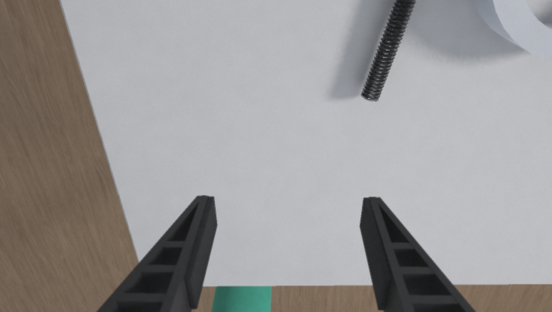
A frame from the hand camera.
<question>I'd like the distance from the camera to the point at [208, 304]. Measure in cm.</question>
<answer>173.5</answer>
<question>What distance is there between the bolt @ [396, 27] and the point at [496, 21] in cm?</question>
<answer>4.3</answer>
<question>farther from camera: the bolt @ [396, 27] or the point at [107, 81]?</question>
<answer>point at [107, 81]</answer>
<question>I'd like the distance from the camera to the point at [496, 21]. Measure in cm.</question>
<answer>16.4</answer>
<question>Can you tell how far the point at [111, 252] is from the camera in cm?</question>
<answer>157.2</answer>
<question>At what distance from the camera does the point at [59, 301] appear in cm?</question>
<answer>174.7</answer>
